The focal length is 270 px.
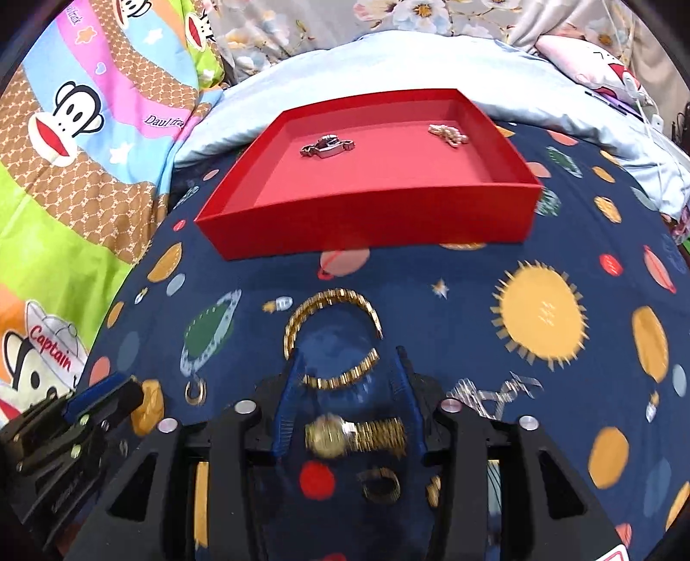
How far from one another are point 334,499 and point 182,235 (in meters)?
0.299

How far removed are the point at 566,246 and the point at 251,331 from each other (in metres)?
0.236

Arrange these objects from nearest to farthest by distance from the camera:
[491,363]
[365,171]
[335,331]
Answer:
[491,363] < [335,331] < [365,171]

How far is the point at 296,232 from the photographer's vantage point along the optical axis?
0.581 feet

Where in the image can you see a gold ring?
(380, 483)

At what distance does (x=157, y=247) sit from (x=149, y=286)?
71 mm

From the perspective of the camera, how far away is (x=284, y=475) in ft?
0.376

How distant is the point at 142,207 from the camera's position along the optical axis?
327 millimetres

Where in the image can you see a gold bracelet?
(328,302)

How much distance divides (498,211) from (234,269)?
0.200 meters

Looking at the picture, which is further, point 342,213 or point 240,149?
point 240,149

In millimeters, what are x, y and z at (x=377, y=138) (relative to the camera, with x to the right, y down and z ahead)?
(37, -184, 284)

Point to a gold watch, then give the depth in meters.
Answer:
[354, 434], 0.120 meters

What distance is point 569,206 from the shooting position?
0.168 meters

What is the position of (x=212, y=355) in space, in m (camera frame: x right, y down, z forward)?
(-0.093, 0.045, 0.165)

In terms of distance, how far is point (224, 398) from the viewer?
146 mm

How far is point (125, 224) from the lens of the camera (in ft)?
1.037

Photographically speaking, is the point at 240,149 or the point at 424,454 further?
the point at 240,149

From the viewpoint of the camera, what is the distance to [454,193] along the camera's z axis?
5.32 inches

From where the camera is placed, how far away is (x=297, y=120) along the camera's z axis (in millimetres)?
313
